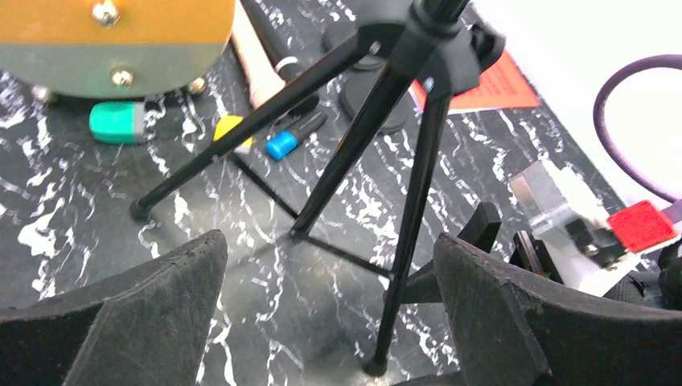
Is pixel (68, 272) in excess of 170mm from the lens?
Yes.
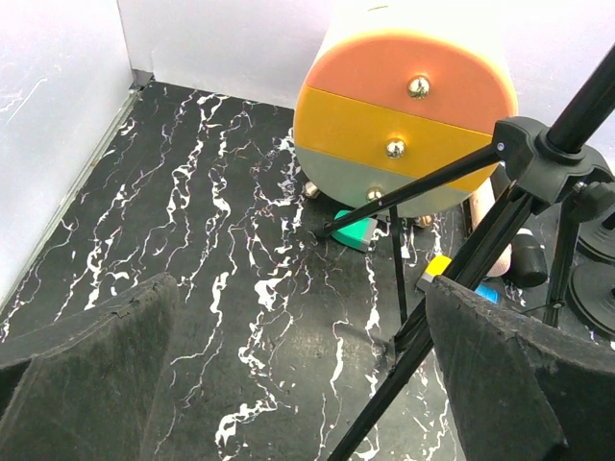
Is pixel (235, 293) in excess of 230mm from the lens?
Yes.
